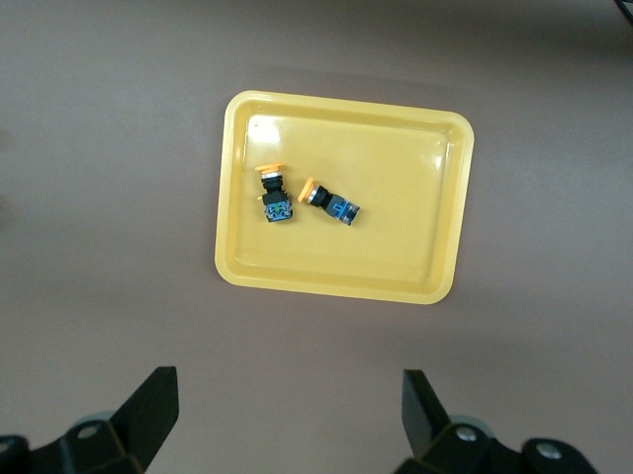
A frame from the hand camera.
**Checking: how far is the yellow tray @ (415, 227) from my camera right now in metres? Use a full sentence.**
From the look of it, the yellow tray @ (415, 227) is 0.556 m from the camera.

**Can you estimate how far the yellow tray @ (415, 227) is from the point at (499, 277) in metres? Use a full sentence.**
A straight line from the point at (499, 277) to the yellow tray @ (415, 227) would be 0.147 m long.

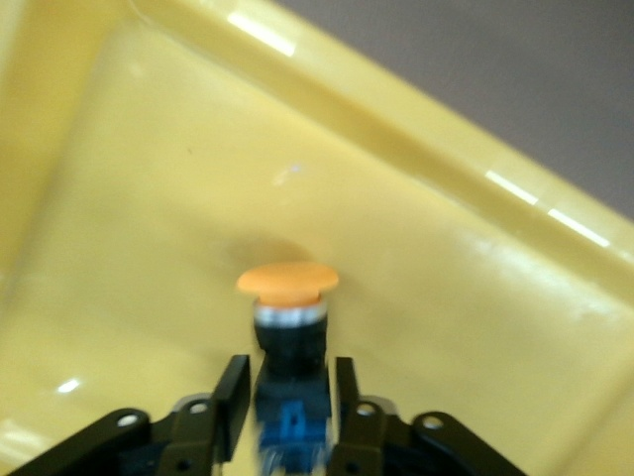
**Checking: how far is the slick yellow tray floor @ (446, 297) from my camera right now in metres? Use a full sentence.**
From the look of it, the slick yellow tray floor @ (446, 297) is 0.184 m from the camera.

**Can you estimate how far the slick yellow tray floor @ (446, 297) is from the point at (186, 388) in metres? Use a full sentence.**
A straight line from the point at (186, 388) to the slick yellow tray floor @ (446, 297) would be 0.135 m long.

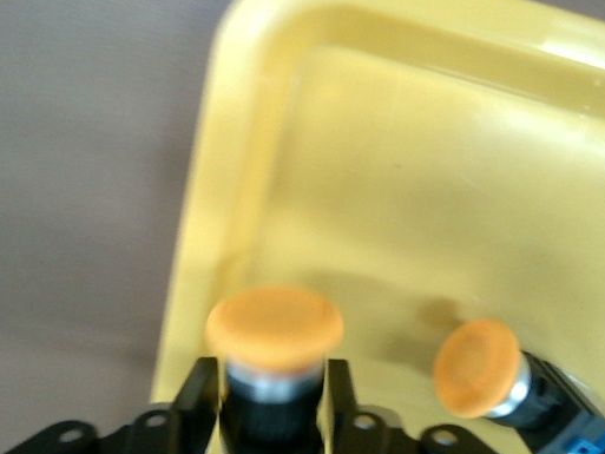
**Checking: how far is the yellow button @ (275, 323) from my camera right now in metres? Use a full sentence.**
From the look of it, the yellow button @ (275, 323) is 0.138 m from the camera.

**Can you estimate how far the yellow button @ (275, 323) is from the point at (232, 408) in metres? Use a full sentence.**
A straight line from the point at (232, 408) to the yellow button @ (275, 323) would be 0.027 m long.

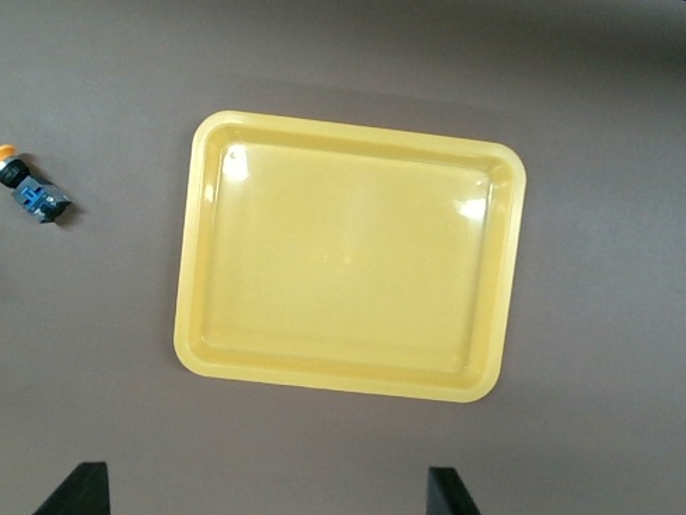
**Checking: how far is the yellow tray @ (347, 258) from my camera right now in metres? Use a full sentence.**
From the look of it, the yellow tray @ (347, 258) is 0.574 m from the camera.

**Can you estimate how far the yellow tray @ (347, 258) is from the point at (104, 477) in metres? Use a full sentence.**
A straight line from the point at (104, 477) to the yellow tray @ (347, 258) would be 0.442 m long.

